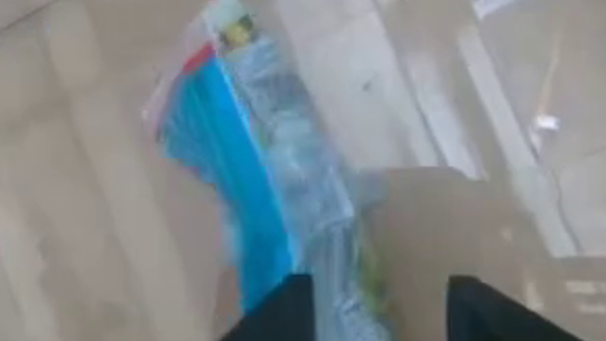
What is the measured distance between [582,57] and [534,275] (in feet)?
0.18

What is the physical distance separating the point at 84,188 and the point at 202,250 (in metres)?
0.04

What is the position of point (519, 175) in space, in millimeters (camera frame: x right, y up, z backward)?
(52, -1, -162)

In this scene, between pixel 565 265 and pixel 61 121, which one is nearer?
pixel 565 265

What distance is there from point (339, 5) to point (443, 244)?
0.213 feet

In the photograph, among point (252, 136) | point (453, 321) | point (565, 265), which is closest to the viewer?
point (453, 321)

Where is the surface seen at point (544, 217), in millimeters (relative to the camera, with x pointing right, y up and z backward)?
(58, -11, -160)

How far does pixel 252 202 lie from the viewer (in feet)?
0.43

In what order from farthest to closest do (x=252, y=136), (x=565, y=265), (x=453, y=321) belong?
(x=565, y=265)
(x=252, y=136)
(x=453, y=321)

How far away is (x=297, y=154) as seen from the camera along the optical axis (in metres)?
0.14

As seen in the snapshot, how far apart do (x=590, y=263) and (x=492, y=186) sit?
0.096ft

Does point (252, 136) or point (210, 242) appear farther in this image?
point (210, 242)

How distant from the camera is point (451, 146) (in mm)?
164

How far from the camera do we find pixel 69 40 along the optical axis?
0.18 m

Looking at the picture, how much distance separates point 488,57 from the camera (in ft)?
0.54

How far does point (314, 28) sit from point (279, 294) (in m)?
0.09

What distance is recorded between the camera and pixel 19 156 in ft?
0.59

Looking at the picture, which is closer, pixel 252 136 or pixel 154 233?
pixel 252 136

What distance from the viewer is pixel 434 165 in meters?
0.16

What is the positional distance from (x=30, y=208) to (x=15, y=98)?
0.098 feet

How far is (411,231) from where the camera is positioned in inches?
6.43

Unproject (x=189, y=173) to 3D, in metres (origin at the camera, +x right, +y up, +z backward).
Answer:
(-0.029, -0.001, -0.172)

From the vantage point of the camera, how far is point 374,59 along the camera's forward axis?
16.8 cm
